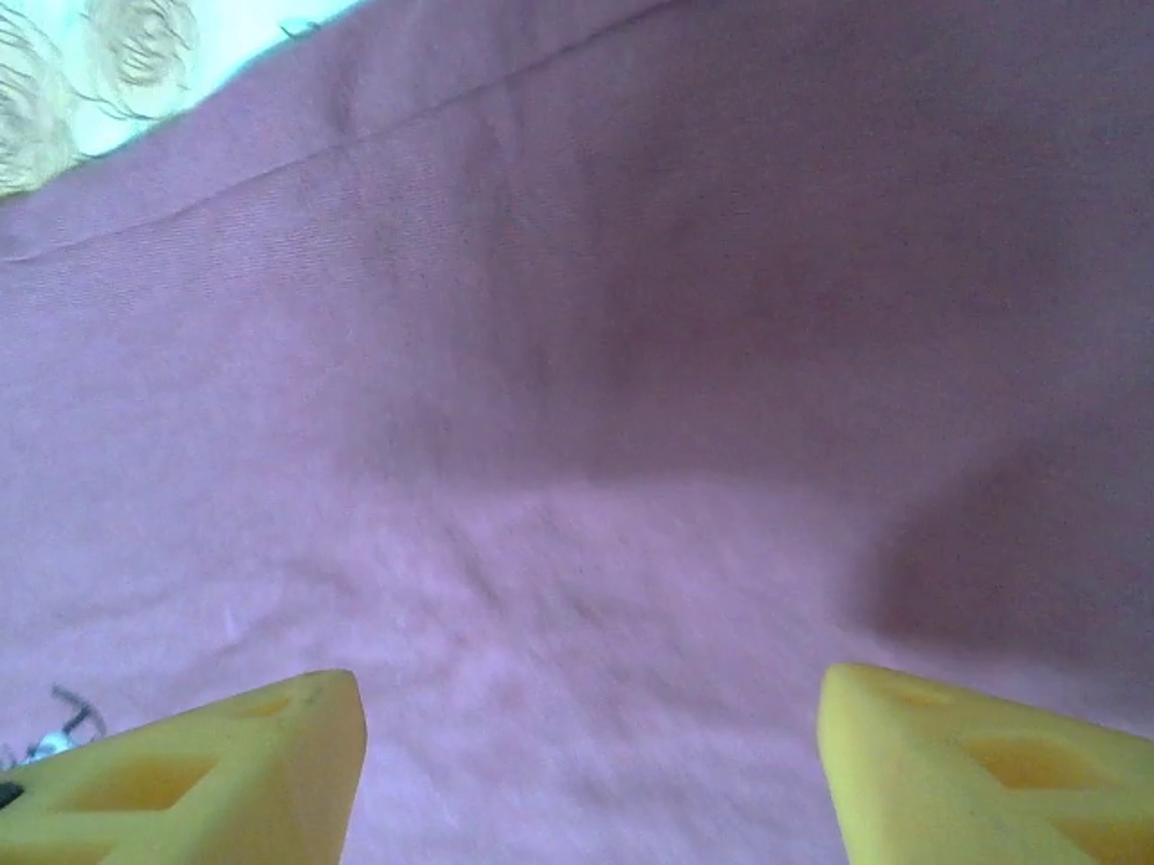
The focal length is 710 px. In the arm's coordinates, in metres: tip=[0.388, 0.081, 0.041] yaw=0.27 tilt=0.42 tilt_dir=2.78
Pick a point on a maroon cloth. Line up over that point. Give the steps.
Maroon cloth: at (586, 370)
Going straight down, the gripper lands at: (642, 615)
Gap right in the picture ≈ -0.008 m
Gap up in the picture ≈ 0.041 m
Picture right, in the arm's axes = (cos(yaw), sin(yaw)) = (cos(0.27), sin(0.27)) = (0.964, 0.267)
Picture up, in the arm's axes = (-sin(yaw), cos(yaw)) = (-0.267, 0.964)
Move = gap right · picture right + gap up · picture up = -0.008 · (0.964, 0.267) + 0.041 · (-0.267, 0.964) = (-0.019, 0.037) m
Target = tip + move = (0.388, 0.081) + (-0.019, 0.037) = (0.369, 0.118) m
Distance to move = √((-0.019)² + 0.037²) = 0.042 m
Lined up to begin with (within 0.02 m)? 0.042 ≥ 0.02, so no
